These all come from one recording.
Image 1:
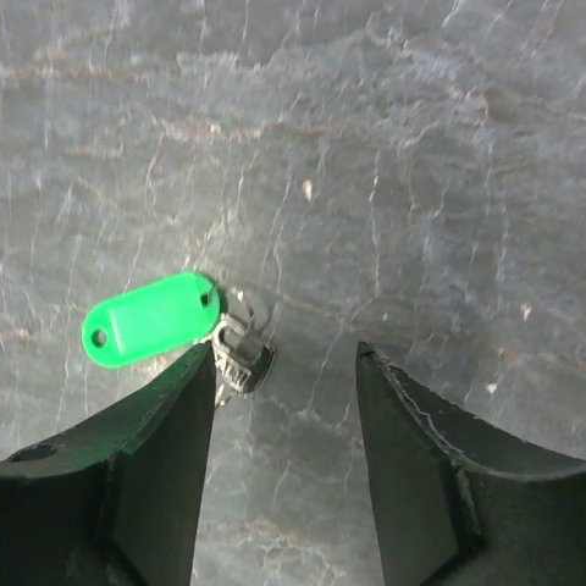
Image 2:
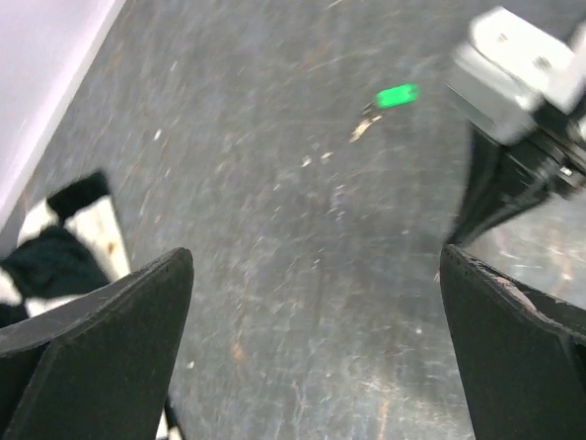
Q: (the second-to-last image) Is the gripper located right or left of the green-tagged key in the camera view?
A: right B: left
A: A
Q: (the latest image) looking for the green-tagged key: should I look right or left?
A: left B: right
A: B
